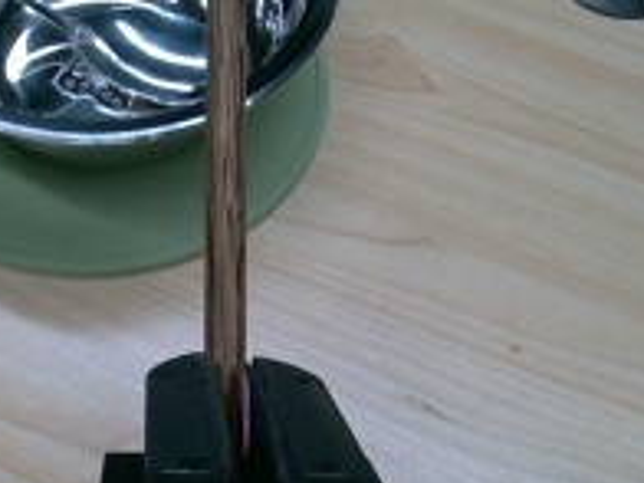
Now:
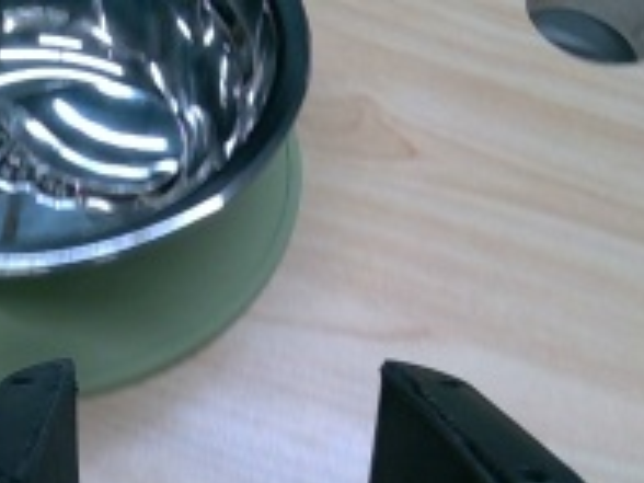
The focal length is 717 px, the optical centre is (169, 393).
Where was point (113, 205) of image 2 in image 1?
[160, 111]
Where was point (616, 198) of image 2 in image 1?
[612, 137]
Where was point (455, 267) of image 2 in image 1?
[459, 188]
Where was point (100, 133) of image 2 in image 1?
[155, 52]
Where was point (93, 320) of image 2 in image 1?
[139, 211]
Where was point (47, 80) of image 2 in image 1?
[113, 4]
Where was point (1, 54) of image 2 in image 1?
out of view
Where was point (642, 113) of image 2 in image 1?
out of view
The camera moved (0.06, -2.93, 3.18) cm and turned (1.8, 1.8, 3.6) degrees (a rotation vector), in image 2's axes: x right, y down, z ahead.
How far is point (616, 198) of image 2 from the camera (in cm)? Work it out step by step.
In image 1: (612, 137)
Lens distortion: small
Corrected for the turn = (612, 137) rotated by (-1.8, -1.8, -3.6) degrees = (561, 141)
Disparity in y = 141 - 198 = -57 px
Pixels from centre = 141 - 393 = -252 px
Depth = (focal length × move down - pixels from centre × move ahead) / disparity = (717 × (-2.93) - (-252) × 3.18) / (-57) = (-2100.81 - (-801.36)) / (-57) = -1299.45 / (-57) = 22.8 cm
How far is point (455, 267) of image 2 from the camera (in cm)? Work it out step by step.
In image 1: (459, 188)
Lens distortion: small
Corrected for the turn = (459, 188) rotated by (-1.8, -1.8, -3.6) degrees = (418, 198)
Disparity in y = 198 - 267 = -69 px
Pixels from centre = 198 - 393 = -195 px
Depth = (focal length × move down - pixels from centre × move ahead) / disparity = (717 × (-2.93) - (-195) × 3.18) / (-69) = (-2100.81 - (-620.1)) / (-69) = -1480.71 / (-69) = 21.5 cm
